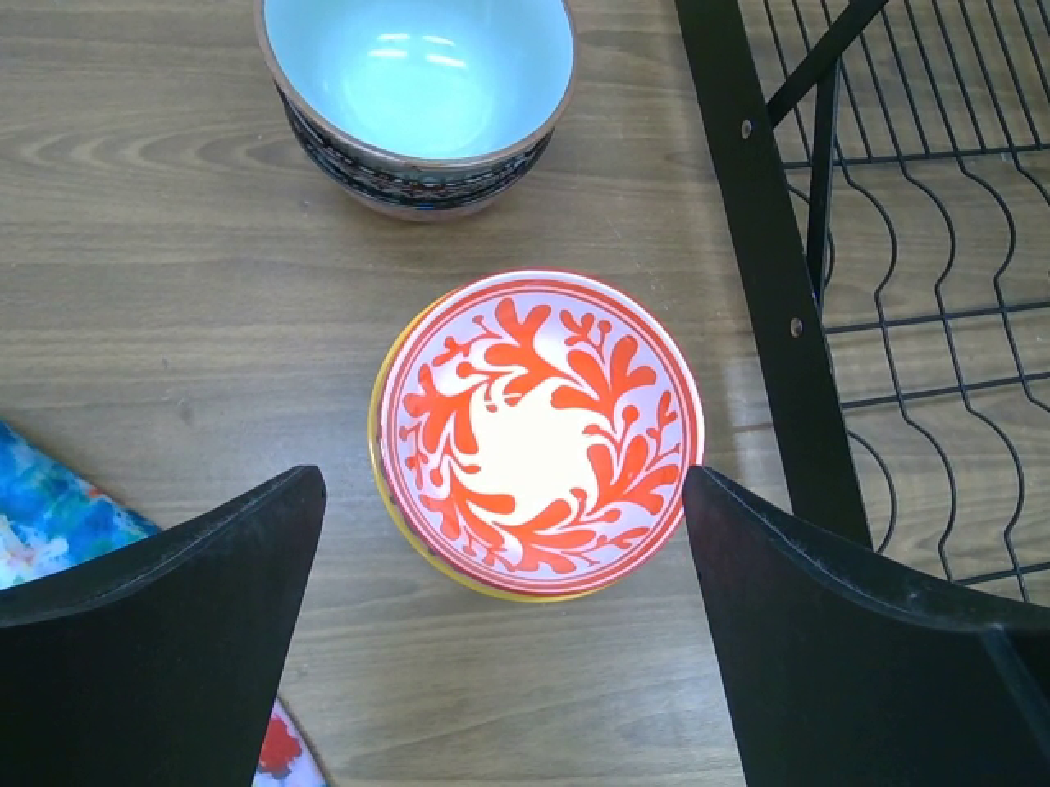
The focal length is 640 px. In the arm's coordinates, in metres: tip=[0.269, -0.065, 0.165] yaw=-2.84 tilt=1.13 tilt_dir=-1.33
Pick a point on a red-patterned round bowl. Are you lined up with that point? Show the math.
Red-patterned round bowl: pixel (542, 417)
Spot straight below the gripper: (476, 515)
Offset right in the image ≈ 0.027 m
Offset up in the image ≈ 0.042 m
Image right, in the arm's axes = (cos(yaw), sin(yaw)) = (cos(-2.84), sin(-2.84)) = (-0.955, -0.297)
Image up, in the arm's axes = (-sin(yaw), cos(yaw)) = (0.297, -0.955)
Move = offset right · image right + offset up · image up = 0.027 · (-0.955, -0.297) + 0.042 · (0.297, -0.955) = (-0.013, -0.048) m
Goal = tip + move = (0.269, -0.065) + (-0.013, -0.048) = (0.256, -0.113) m
Distance to move = √((-0.013)² + (-0.048)²) = 0.050 m
Lined up (within 0.02 m)? 0.050 ≥ 0.02, so no
